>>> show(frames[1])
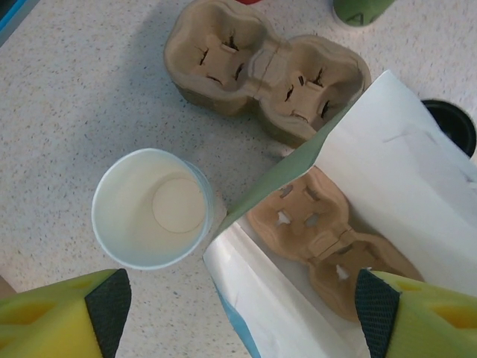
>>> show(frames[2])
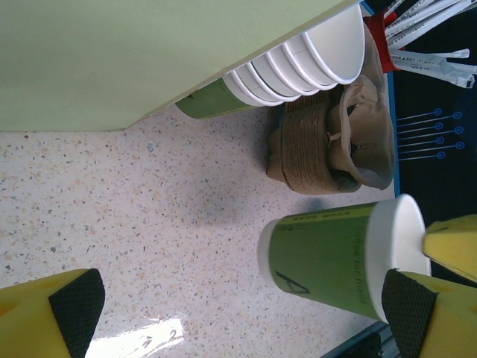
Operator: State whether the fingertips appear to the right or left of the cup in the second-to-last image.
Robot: right
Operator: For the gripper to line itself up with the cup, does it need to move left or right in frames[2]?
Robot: right
